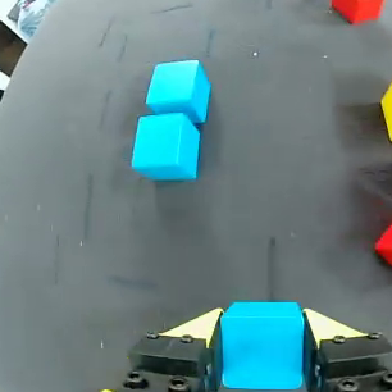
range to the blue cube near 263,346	8 cm.
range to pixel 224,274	15 cm.
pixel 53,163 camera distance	21 cm.
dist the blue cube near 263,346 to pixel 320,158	11 cm.
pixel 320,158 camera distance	15 cm.
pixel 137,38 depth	22 cm.
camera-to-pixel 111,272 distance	17 cm.
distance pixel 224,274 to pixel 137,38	21 cm.
